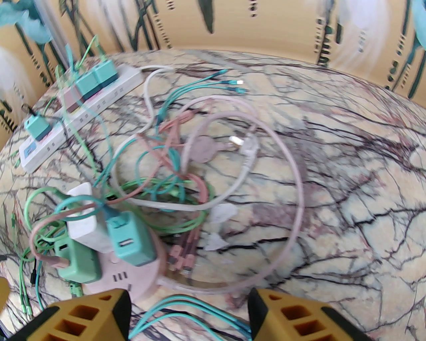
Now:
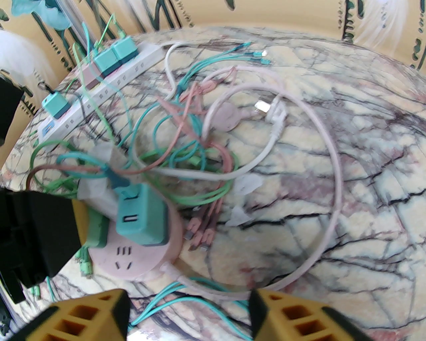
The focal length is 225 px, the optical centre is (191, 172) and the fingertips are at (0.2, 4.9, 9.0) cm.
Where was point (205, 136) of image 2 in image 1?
[183, 171]
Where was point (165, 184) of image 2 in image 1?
[147, 212]
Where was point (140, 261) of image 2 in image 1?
[135, 282]
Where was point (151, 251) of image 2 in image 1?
[144, 269]
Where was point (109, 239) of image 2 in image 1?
[104, 270]
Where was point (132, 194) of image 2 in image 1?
[122, 222]
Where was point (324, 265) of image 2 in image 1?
[293, 281]
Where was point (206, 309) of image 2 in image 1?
[191, 323]
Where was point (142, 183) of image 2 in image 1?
[128, 212]
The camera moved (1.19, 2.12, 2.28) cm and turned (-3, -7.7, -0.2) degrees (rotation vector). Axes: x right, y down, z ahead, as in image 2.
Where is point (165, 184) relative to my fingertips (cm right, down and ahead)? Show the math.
In image 1: (147, 212)
Lens distortion: small, but the parallax is too slight for a reliable depth
Depth by eye ≈ 25.2 cm
Right of the camera = (x - centre x) · depth / focal length = (165 - 191) · 25.2 / 225 = -2.9 cm
Down from the camera = (y - centre y) · depth / focal length = (184 - 172) · 25.2 / 225 = 1.3 cm
From the fingertips = (right, down, depth) - fingertips = (-2.9, 1.3, 25.2) - (0.2, 4.9, 9.0) = (-3.1, -3.6, 16.2) cm
Between the fingers? no
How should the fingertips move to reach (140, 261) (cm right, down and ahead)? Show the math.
In image 1: (135, 282)
Lens distortion: too large to triangulate
Depth by eye ≈ 17.9 cm
Right of the camera ≈ -4.4 cm
Down from the camera ≈ 7.7 cm
From the fingertips = (right, down, depth) - fingertips = (-4.4, 7.7, 17.9) - (0.2, 4.9, 9.0) = (-4.6, 2.8, 8.9) cm
Between the fingers? no
